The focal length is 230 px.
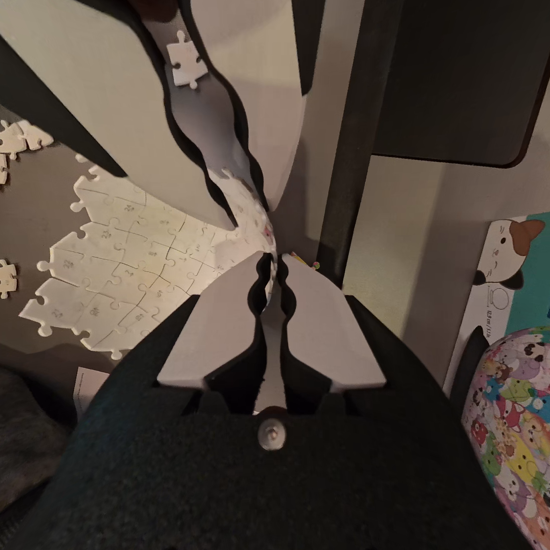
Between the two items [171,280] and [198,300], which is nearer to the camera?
[198,300]

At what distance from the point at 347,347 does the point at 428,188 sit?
148 mm

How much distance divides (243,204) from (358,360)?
0.345 ft

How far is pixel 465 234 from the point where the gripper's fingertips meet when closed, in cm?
13.6

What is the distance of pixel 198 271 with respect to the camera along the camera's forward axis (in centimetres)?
18.6

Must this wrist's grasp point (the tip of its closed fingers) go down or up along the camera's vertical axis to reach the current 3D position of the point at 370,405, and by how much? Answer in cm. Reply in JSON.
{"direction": "down", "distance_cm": 4.3}

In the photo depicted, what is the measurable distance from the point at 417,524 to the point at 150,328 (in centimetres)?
17.0

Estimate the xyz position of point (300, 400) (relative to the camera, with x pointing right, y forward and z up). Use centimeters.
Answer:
(2.1, 19.4, -10.5)

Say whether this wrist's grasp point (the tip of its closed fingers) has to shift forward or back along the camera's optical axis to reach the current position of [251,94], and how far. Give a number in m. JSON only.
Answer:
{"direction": "back", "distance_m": 0.069}

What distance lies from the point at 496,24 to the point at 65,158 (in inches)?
13.23

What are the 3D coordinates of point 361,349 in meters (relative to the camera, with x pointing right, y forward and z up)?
(0.027, 0.073, -0.023)

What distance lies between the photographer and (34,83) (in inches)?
2.22

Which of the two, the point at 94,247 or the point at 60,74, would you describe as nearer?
the point at 60,74

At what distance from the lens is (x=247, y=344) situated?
73 millimetres

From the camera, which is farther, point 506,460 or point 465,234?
point 465,234

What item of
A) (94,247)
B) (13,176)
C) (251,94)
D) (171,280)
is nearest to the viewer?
(251,94)

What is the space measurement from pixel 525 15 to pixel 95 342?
0.330 meters

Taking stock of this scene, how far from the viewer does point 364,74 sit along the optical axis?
16.0 cm

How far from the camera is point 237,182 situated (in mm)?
127

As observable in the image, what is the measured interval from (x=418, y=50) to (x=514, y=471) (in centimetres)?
24.8

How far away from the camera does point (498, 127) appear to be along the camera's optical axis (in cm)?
15.0

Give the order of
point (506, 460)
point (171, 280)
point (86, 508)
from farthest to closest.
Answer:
point (171, 280) > point (506, 460) > point (86, 508)

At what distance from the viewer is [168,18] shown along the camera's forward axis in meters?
0.085

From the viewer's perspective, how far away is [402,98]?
0.158 meters

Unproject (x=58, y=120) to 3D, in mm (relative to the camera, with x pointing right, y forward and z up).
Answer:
(-59, 63, 42)

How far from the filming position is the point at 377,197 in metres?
0.168

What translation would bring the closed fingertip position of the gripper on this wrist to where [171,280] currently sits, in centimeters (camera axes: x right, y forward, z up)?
(-8.1, 3.9, -1.5)
